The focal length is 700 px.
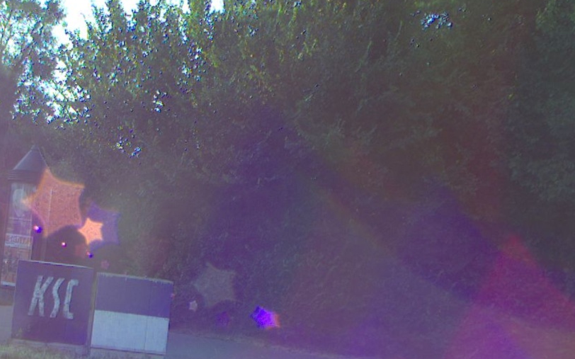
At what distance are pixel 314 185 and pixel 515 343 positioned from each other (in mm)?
5121

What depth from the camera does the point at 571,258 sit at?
14802mm

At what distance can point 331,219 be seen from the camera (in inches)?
723

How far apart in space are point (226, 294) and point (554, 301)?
22.9 ft

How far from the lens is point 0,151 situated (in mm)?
52768

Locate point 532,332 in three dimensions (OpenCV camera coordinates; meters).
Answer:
(4.70, 2.92, 14.62)

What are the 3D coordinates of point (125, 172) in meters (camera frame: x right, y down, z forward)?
(-4.42, -0.23, 18.99)

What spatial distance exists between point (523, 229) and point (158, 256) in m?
8.50

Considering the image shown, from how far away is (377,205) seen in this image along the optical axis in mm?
15612

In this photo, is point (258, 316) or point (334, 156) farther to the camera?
point (258, 316)

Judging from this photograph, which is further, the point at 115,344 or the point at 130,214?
the point at 130,214

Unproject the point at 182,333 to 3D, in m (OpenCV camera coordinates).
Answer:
(-2.54, 3.61, 16.81)

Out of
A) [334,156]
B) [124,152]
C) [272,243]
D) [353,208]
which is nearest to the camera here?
[334,156]

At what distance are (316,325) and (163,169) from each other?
5.02 m

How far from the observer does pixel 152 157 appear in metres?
17.8

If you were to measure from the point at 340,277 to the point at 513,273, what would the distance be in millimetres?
3496

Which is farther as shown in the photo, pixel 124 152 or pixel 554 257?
pixel 124 152

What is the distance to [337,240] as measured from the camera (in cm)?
1846

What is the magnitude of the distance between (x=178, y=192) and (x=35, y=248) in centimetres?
755

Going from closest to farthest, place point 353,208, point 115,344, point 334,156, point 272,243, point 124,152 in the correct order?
point 115,344, point 334,156, point 353,208, point 272,243, point 124,152

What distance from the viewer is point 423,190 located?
1579 cm

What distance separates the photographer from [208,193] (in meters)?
17.1

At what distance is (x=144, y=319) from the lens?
10.1 meters
